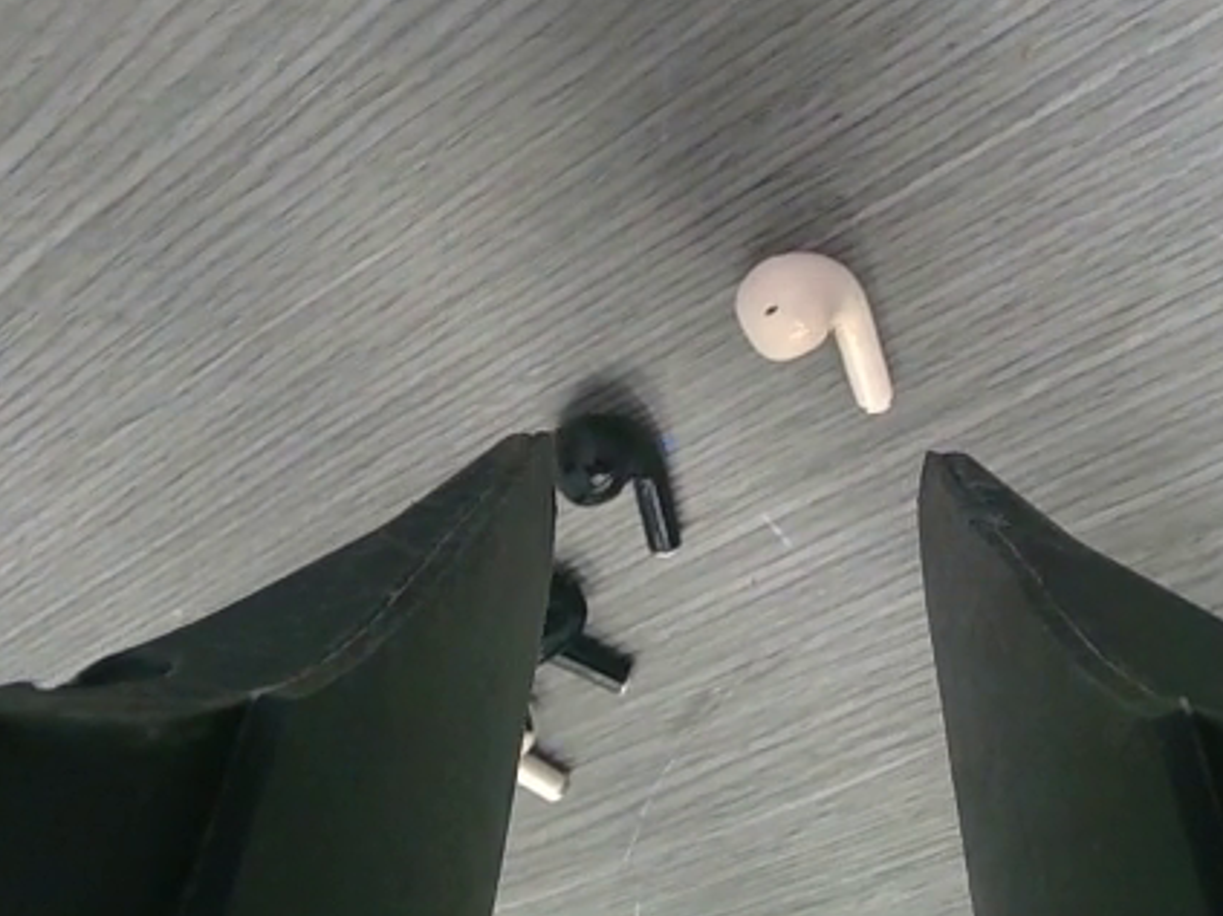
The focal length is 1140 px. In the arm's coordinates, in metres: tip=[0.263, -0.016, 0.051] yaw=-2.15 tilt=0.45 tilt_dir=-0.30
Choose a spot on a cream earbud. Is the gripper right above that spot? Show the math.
Cream earbud: pixel (796, 301)
Where the gripper would land: (767, 356)
Offset right in the image: about 0.006 m
Offset up in the image: about 0.015 m
Image right, in the arm's axes = (cos(yaw), sin(yaw)) = (cos(-2.15), sin(-2.15)) = (-0.547, -0.837)
Image up, in the arm's axes = (-sin(yaw), cos(yaw)) = (0.837, -0.547)
Move = offset right * image right + offset up * image up = 0.006 * (-0.547, -0.837) + 0.015 * (0.837, -0.547) = (0.009, -0.013) m
New position = tip + move = (0.263, -0.016) + (0.009, -0.013) = (0.272, -0.029) m
Length of the move = sqrt(0.009^2 + (-0.013)^2) = 0.016 m
Lined up (within 0.02 m)? 0.016 < 0.02, so yes
